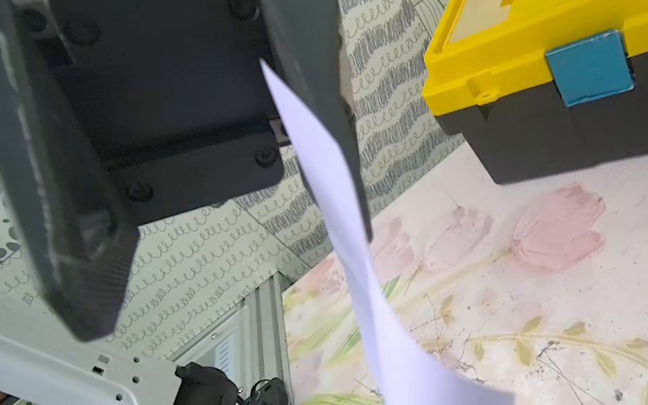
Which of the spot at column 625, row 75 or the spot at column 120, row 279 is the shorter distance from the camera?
The spot at column 120, row 279.
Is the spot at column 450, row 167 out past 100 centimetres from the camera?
No.
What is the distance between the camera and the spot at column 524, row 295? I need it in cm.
About 45.1 centimetres.
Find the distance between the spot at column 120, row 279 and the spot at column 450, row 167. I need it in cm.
About 59.7 centimetres.
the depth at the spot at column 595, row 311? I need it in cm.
About 38.3 centimetres.
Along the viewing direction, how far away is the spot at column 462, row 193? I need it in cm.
About 62.4 centimetres.
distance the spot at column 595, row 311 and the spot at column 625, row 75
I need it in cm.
About 19.9 centimetres.
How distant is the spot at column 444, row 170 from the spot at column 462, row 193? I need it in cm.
About 6.8 centimetres.
